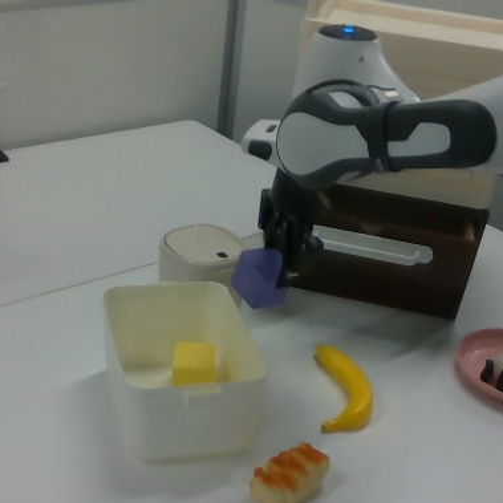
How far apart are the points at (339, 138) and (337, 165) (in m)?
0.03
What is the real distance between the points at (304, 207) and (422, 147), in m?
0.29
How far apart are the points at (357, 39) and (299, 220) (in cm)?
24.7
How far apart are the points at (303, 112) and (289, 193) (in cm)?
19.3
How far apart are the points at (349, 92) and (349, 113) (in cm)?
7.3
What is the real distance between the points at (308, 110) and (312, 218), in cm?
23.0
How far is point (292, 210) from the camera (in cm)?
104.3
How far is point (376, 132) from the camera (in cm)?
78.6
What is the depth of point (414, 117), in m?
0.75
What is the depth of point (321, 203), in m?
1.04
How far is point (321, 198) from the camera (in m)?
1.04
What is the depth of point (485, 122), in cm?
71.4
